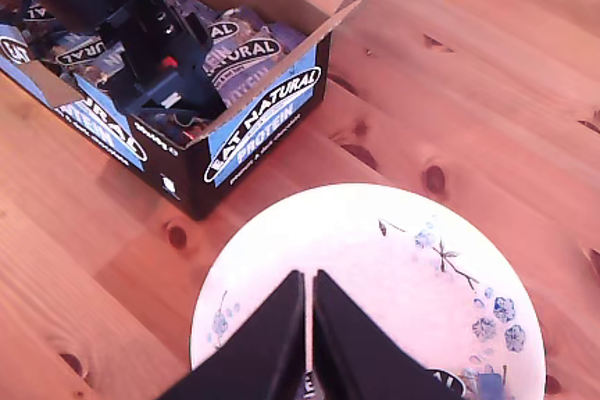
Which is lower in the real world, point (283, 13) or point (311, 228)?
Point (311, 228).
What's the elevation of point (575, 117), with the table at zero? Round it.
0.00 meters.
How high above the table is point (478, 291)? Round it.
0.02 meters.
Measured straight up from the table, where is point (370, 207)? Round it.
0.03 meters.
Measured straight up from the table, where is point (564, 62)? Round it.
0.00 meters.
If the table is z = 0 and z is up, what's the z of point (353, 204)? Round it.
0.03 meters.
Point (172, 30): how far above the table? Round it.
0.15 meters.
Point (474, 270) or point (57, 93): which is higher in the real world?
Point (57, 93).
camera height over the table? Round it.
0.38 meters.
